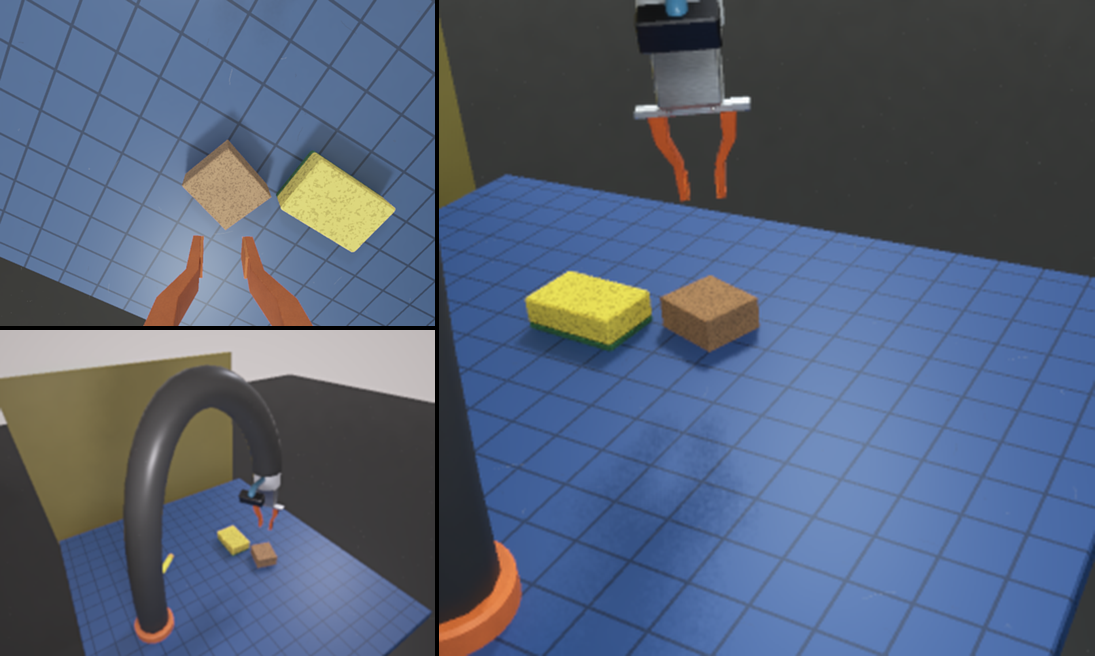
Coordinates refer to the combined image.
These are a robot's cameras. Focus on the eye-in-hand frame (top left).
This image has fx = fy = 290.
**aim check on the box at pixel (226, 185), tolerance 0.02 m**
Yes

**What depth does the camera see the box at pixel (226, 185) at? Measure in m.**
Looks like 0.272 m.

